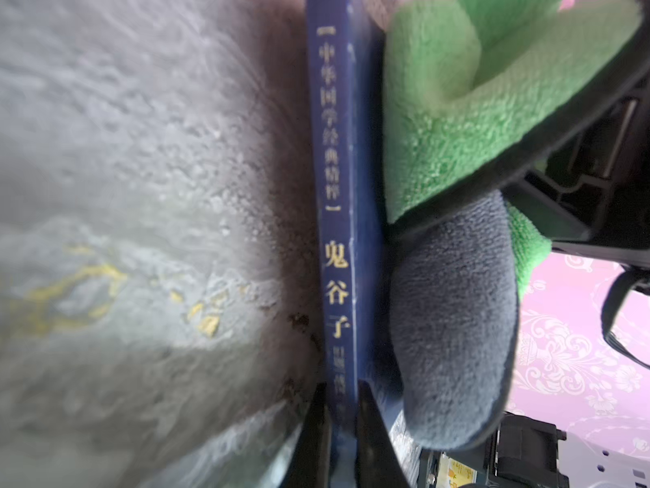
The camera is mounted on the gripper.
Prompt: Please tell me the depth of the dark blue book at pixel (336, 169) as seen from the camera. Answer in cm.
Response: 6.7

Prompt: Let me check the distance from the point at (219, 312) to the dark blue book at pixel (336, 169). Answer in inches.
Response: 1.6

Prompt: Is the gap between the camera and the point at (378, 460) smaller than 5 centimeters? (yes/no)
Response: No

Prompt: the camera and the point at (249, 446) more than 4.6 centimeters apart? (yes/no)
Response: Yes

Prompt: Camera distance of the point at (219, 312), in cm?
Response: 6.5

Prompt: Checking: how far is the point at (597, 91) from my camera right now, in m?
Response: 0.062

